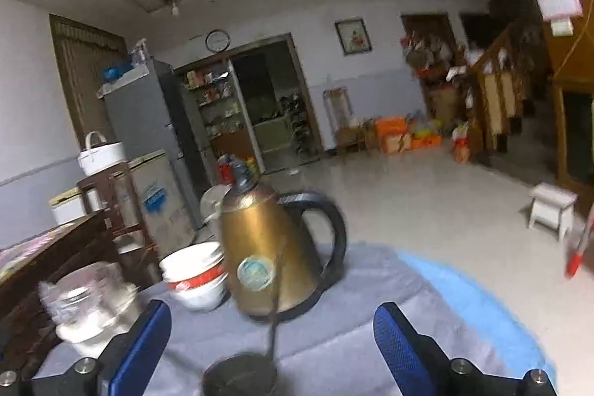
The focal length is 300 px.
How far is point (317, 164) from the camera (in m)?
4.280
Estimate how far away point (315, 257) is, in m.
0.481
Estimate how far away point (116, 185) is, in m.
1.534
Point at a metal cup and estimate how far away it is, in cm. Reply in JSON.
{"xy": [245, 386], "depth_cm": 27.1}
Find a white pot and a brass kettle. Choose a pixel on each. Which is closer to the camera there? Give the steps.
White pot: pixel (104, 156), depth ~ 165.7 cm
Brass kettle: pixel (262, 225), depth ~ 43.7 cm
Comparison: 43.7 < 165.7
Answer: brass kettle
